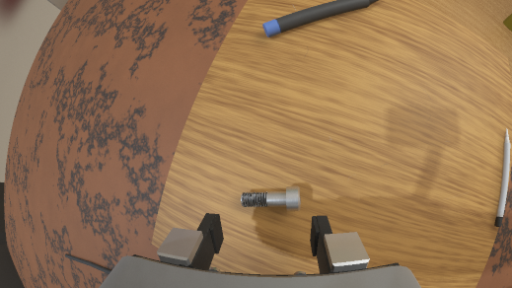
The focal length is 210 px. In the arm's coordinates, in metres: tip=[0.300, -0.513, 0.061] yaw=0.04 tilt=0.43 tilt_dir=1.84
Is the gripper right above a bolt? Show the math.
Bolt: pixel (273, 198)
Spot straight below the gripper: (273, 217)
Gap right in the picture ≈ 0.003 m
Gap up in the picture ≈ 0.017 m
Picture right, in the arm's axes = (cos(yaw), sin(yaw)) = (cos(0.04), sin(0.04)) = (0.999, 0.040)
Picture up, in the arm's axes = (-sin(yaw), cos(yaw)) = (-0.040, 0.999)
Move = gap right × picture right + gap up × picture up = 0.003 × (0.999, 0.040) + 0.017 × (-0.040, 0.999) = (0.002, 0.017) m
Goal = tip + move = (0.300, -0.513) + (0.002, 0.017) = (0.302, -0.496) m
Length of the move = √(0.002² + 0.017²) = 0.017 m
Lined up (within 0.02 m)? 0.017 < 0.02, so yes
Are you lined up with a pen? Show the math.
Pen: pixel (503, 181)
Spot straight below the gripper: (273, 217)
Gap right in the picture ≈ 0.240 m
Gap up in the picture ≈ 0.013 m
Picture right, in the arm's axes = (cos(yaw), sin(yaw)) = (cos(0.04), sin(0.04)) = (0.999, 0.040)
Picture up, in the arm's axes = (-sin(yaw), cos(yaw)) = (-0.040, 0.999)
Move = gap right × picture right + gap up × picture up = 0.240 × (0.999, 0.040) + 0.013 × (-0.040, 0.999) = (0.239, 0.023) m
Goal = tip + move = (0.300, -0.513) + (0.239, 0.023) = (0.539, -0.490) m
Length of the move = √(0.239² + 0.023²) = 0.240 m
Lined up (within 0.02 m)? 0.240 ≥ 0.02, so no
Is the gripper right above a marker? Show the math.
Marker: pixel (318, 13)
Spot straight below the gripper: (273, 217)
Gap right in the picture ≈ 0.041 m
Gap up in the picture ≈ 0.177 m
Picture right, in the arm's axes = (cos(yaw), sin(yaw)) = (cos(0.04), sin(0.04)) = (0.999, 0.040)
Picture up, in the arm's axes = (-sin(yaw), cos(yaw)) = (-0.040, 0.999)
Move = gap right × picture right + gap up × picture up = 0.041 × (0.999, 0.040) + 0.177 × (-0.040, 0.999) = (0.034, 0.178) m
Goal = tip + move = (0.300, -0.513) + (0.034, 0.178) = (0.334, -0.335) m
Length of the move = √(0.034² + 0.178²) = 0.181 m
Lined up (within 0.02 m)? 0.181 ≥ 0.02, so no
